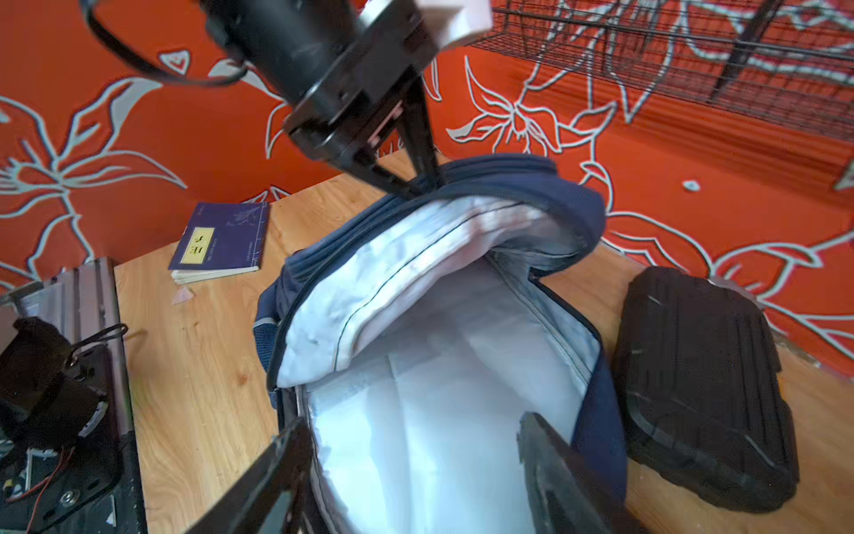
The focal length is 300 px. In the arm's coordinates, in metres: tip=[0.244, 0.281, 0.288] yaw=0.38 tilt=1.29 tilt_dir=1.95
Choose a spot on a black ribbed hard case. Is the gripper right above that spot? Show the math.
Black ribbed hard case: pixel (707, 416)
Spot straight below the gripper: below the image
Offset right in the image ≈ 0.284 m
Offset up in the image ≈ 0.078 m
Image right, in the arm's axes = (cos(yaw), sin(yaw)) = (cos(0.38), sin(0.38)) = (0.929, 0.371)
Image up, in the arm's axes = (-sin(yaw), cos(yaw)) = (-0.371, 0.929)
Move = offset right × image right + offset up × image up = 0.284 × (0.929, 0.371) + 0.078 × (-0.371, 0.929) = (0.235, 0.178) m
Target = tip + move = (0.244, 0.281) + (0.235, 0.178) = (0.479, 0.459) m
Length of the move = √(0.235² + 0.178²) = 0.295 m
Lined up (within 0.02 m)? 0.295 ≥ 0.02, so no
